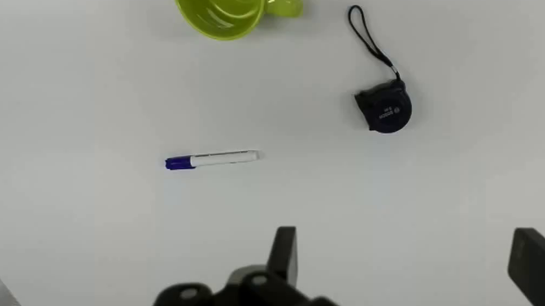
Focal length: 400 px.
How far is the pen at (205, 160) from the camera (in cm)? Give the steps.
Real span ≈ 13.3 cm
Endpoints: (165, 164), (258, 155)
Span in pixels = √((258 − 165)² + (164 − 155)²) = 93 px
Depth = focal length × real span ÷ span in pixels = 400 × 13.3 ÷ 93 = 57.2 cm
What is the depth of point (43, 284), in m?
0.722
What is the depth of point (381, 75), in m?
0.512
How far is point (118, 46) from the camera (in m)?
0.493
